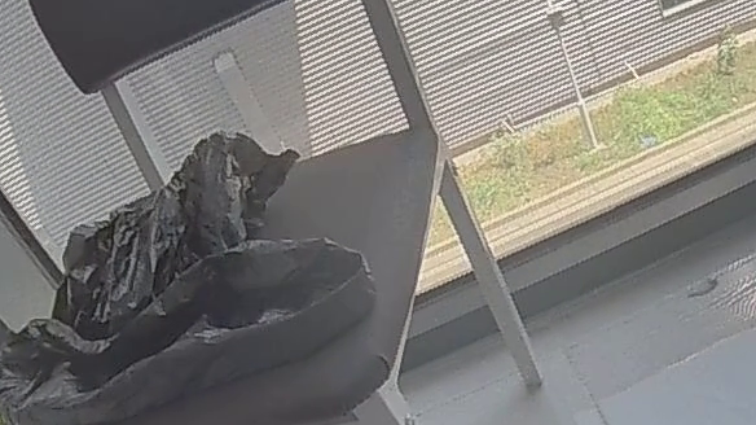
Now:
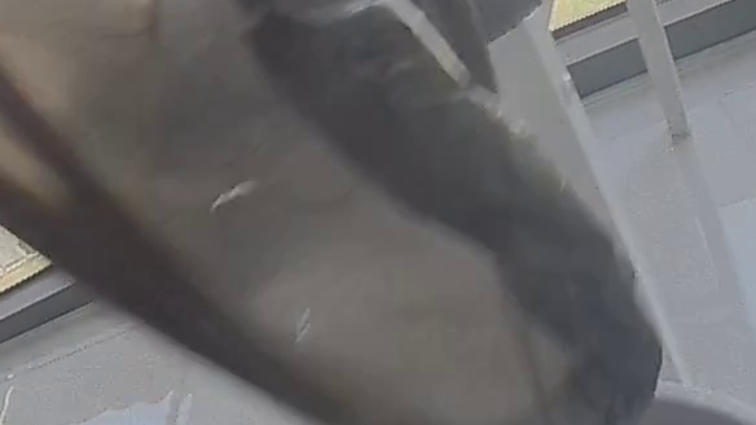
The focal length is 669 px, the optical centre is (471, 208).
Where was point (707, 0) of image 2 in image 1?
[548, 268]
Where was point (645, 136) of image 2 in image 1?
[499, 390]
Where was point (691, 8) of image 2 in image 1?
[534, 276]
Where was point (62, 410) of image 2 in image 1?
out of view
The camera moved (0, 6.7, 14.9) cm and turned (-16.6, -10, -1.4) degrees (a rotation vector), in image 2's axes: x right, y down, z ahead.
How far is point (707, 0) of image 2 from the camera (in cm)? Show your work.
Match in image 1: (548, 268)
Lens distortion: too large to triangulate
Estimated depth ≈ 83.1 cm
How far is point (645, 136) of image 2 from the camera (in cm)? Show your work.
Match in image 1: (499, 390)
Lens distortion: small
Corrected for the turn = (499, 390) rotated by (16.6, 10, 1.4) degrees = (614, 195)
Shift in y = 195 - 136 = 59 px
Pixels from centre = 195 - 208 = -13 px
Depth = (focal length · move down - pixels from centre · move ahead) / shift = (669 · 6.7 - (-13) · 14.9) / 59 = (4482.3 - (-193.7)) / 59 = 4676 / 59 = 79.3 cm
